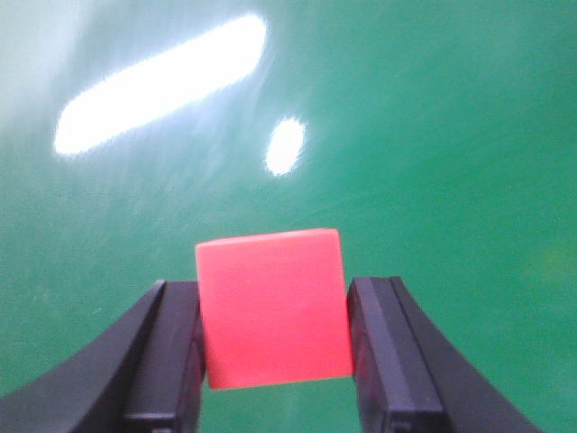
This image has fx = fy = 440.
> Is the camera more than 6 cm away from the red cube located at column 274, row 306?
yes
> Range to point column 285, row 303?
approximately 10.7 cm
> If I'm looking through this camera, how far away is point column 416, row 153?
approximately 36.3 cm
